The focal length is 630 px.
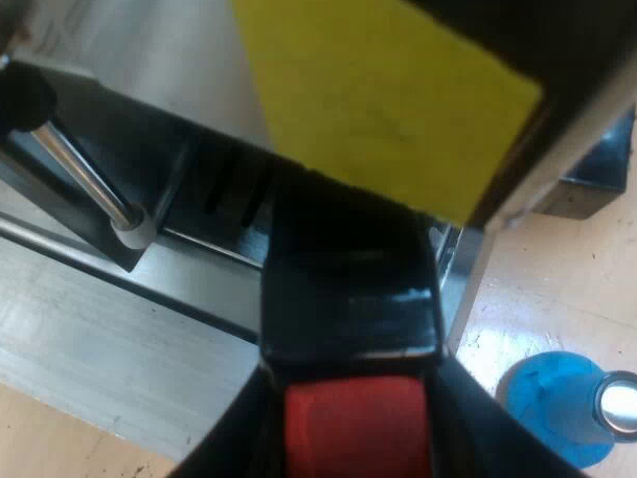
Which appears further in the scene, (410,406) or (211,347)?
(211,347)

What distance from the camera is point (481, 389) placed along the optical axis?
0.314 feet

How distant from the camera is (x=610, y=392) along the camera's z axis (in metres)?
0.22

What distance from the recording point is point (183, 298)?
248mm

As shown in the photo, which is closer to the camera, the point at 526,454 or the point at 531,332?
the point at 526,454

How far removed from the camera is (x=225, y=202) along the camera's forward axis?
0.26 m

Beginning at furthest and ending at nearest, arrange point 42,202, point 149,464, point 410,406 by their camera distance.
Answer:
1. point 149,464
2. point 42,202
3. point 410,406

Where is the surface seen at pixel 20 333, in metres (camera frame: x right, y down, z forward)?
(-0.114, 0.036, 0.245)

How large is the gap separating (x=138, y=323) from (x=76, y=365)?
0.03m

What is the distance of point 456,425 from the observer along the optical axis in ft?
0.28

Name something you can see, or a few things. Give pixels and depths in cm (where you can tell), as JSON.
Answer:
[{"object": "wooden table", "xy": [567, 288], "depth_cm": 30.1}, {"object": "metal steam wand", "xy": [81, 173], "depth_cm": 17.6}, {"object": "steel drip tray", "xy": [96, 329], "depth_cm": 24.5}, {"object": "yellow label", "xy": [379, 89], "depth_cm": 5.8}, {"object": "espresso machine", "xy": [138, 47]}, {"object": "blue tamper", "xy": [567, 403], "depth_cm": 24.7}]

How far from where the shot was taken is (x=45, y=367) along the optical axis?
241 millimetres

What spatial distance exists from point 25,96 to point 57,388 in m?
0.14

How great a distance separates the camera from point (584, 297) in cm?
30.0

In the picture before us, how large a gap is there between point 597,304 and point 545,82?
10.89 inches

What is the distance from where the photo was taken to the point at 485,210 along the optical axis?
0.225 feet

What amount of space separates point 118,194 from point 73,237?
65 mm

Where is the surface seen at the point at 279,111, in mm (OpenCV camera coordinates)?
(-4, -14, 68)
